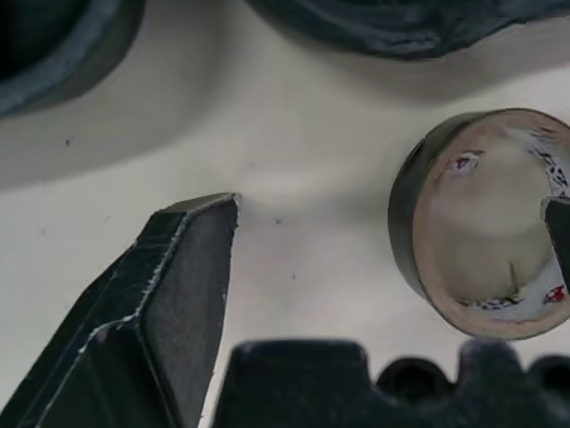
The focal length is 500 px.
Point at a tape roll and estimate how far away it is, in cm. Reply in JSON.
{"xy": [500, 220], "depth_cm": 12.2}
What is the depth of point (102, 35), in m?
0.07
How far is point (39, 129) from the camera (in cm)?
9.5
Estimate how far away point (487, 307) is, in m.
0.12
